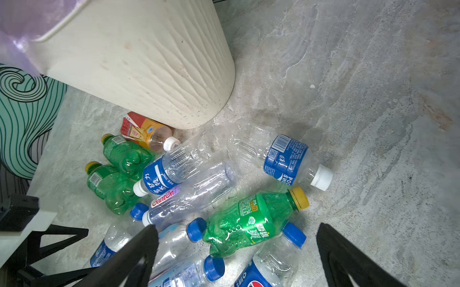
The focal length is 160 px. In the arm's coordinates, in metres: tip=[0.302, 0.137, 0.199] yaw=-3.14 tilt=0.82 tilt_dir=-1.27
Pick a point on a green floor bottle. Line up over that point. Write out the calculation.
Green floor bottle: at (130, 157)
Where the gripper would land: (265, 211)
Error right in the picture ~ -0.265 m
Error up in the picture ~ 0.087 m
Picture right, in the arm's axes = (cos(yaw), sin(yaw)) = (cos(-3.14), sin(-3.14)) = (-1.000, -0.002)
Picture up, in the arm's axes = (-sin(yaw), cos(yaw)) = (0.002, -1.000)
Move = error right * picture right + error up * picture up = -0.265 * (-1.000, -0.002) + 0.087 * (0.002, -1.000) = (0.265, -0.086) m
Target = tip + move = (0.302, 0.137) + (0.265, -0.086) = (0.567, 0.051) m
Length of the move = sqrt(0.265**2 + (-0.086)**2) = 0.279 m
Lined up before the move (within 0.02 m)? 0.279 >= 0.02, so no
